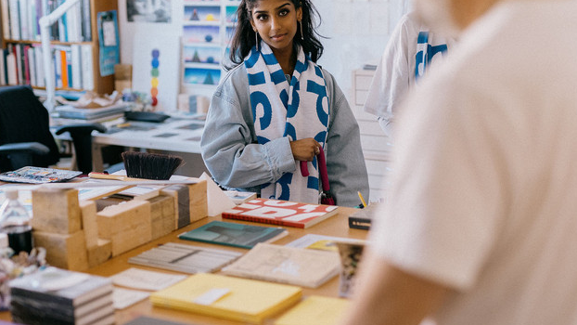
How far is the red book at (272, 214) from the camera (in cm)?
250.6
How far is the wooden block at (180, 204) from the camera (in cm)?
235.9
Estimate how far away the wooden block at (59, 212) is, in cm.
195.9
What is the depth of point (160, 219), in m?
2.277
